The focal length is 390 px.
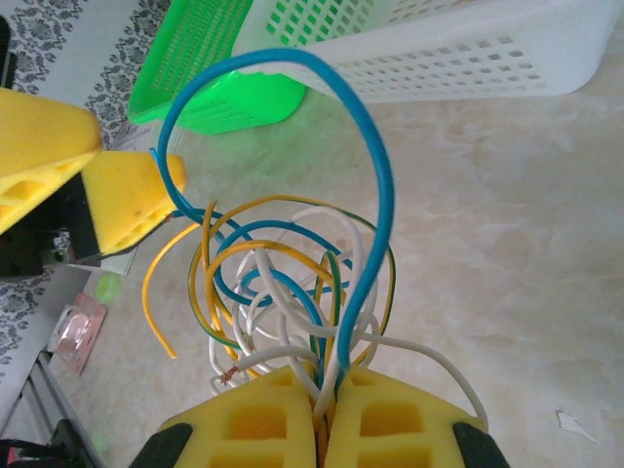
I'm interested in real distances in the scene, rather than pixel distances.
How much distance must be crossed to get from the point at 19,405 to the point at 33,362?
0.066m

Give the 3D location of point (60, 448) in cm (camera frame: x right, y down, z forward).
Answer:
(-29.3, 24.5, 44.3)

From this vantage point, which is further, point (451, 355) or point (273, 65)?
point (273, 65)

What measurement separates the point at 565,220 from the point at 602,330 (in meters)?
0.058

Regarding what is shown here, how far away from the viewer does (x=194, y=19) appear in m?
0.525

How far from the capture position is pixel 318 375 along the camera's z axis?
0.083 metres

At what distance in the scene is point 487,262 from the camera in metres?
0.220

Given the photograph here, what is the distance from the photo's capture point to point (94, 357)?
1.657ft

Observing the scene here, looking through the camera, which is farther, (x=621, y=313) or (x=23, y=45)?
(x=23, y=45)

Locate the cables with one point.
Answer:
(283, 283)

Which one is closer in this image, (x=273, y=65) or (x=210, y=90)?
(x=273, y=65)

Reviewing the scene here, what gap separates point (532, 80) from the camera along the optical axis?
0.210 m

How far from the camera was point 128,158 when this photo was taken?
19.4 cm

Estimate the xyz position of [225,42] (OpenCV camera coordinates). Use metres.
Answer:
(-0.125, -0.284, 0.552)

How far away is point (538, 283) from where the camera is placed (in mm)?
199

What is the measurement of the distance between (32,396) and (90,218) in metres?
0.577

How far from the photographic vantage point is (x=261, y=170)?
0.407m

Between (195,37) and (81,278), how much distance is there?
17.83 inches
